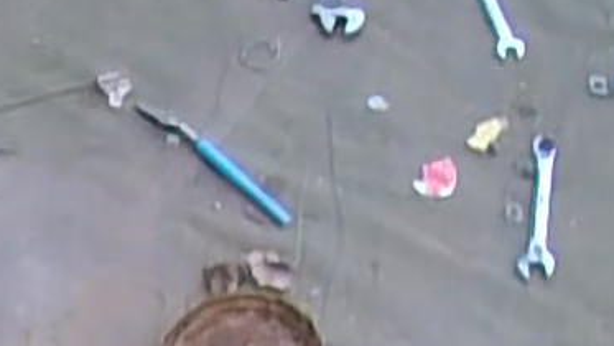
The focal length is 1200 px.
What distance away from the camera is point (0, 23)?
1151mm

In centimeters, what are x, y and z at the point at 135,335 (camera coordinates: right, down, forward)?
(-13.0, 12.4, 91.1)

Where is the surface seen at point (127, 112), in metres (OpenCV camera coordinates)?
(-0.157, -0.053, 1.054)

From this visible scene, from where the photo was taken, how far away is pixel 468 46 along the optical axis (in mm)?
1051

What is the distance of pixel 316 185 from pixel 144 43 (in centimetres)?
25.0

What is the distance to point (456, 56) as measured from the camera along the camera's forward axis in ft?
3.423

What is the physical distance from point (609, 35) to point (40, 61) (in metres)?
0.498

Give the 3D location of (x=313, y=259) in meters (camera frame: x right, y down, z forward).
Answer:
(0.005, 0.067, 0.933)

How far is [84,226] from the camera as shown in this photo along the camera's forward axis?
0.995 meters

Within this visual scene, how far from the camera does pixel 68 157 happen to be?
3.443ft

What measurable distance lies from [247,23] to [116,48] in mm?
124

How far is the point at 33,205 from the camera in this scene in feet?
3.332

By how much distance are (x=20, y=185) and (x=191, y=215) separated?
0.155 m

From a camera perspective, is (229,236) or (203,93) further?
(203,93)

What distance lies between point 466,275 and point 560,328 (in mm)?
83

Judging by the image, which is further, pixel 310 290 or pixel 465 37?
pixel 465 37

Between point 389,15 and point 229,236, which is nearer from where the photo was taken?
point 229,236

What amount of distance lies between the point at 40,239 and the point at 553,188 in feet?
1.377

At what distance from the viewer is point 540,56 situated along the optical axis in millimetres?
1038

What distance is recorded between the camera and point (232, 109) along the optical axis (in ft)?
3.470

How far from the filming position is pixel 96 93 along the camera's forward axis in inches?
41.65
